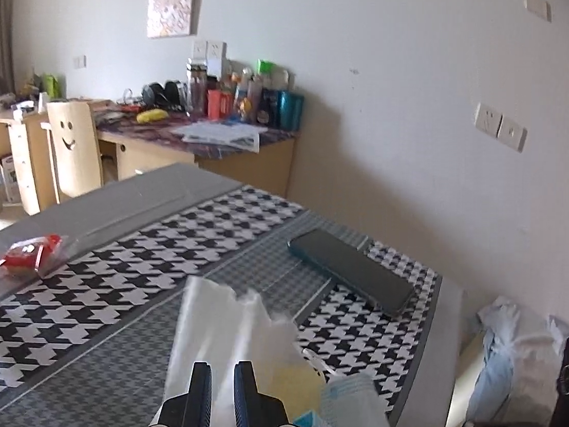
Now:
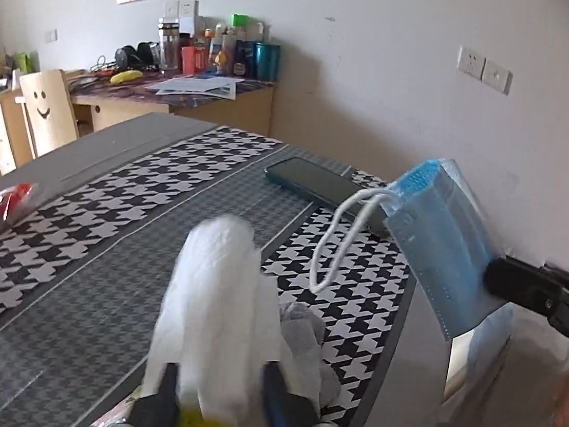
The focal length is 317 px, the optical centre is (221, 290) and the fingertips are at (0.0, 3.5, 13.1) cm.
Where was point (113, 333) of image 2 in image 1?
[146, 405]
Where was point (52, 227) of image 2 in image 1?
[83, 285]
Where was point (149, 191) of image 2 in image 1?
[178, 258]
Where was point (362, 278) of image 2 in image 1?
[371, 360]
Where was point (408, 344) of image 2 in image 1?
[414, 403]
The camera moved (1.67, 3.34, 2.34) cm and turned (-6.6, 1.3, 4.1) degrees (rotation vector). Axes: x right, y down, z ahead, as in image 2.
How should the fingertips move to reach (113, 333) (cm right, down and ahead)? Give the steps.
Same point in image 1: (146, 405)
Lens distortion: too large to triangulate
Depth ~ 19.9 cm
Right of the camera ~ -7.1 cm
Down from the camera ~ 2.9 cm
Offset = (right, down, depth) - fingertips = (-7.1, 2.9, 19.9) - (0.0, 3.5, 13.1) = (-7.1, -0.6, 6.8) cm
Between the fingers? no
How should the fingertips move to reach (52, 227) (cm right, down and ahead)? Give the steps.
Same point in image 1: (83, 285)
Lens distortion: too large to triangulate
Depth ~ 27.8 cm
Right of the camera ~ -16.8 cm
Down from the camera ~ -6.2 cm
Offset = (right, down, depth) - fingertips = (-16.8, -6.2, 27.8) - (0.0, 3.5, 13.1) = (-16.8, -9.7, 14.7) cm
Between the fingers? no
